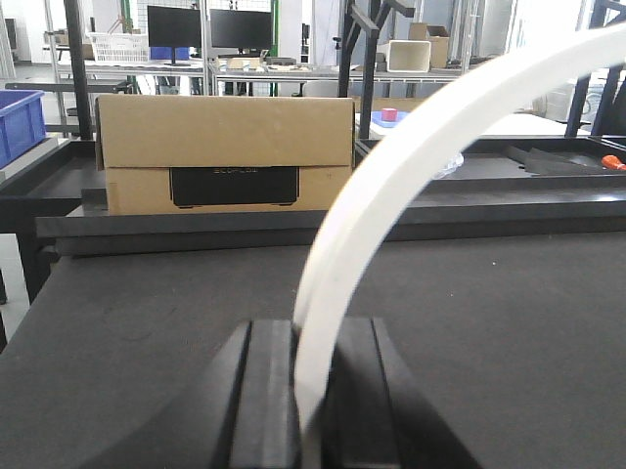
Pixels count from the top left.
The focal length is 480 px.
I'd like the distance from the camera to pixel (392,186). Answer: roughly 8.5 cm
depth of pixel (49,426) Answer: roughly 51.7 cm
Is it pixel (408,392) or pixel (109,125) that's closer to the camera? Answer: pixel (408,392)
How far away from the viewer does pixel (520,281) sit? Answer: roughly 83.8 cm
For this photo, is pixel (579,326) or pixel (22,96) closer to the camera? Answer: pixel (579,326)
